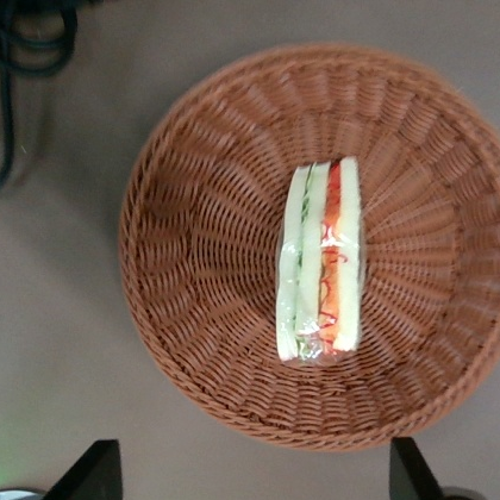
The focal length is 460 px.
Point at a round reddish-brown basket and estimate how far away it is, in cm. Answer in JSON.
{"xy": [194, 179], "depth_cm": 35.6}
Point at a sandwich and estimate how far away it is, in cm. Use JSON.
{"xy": [320, 266], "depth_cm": 28.8}
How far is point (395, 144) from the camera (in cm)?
34.8
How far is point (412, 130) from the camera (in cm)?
33.2
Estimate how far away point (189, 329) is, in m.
0.375
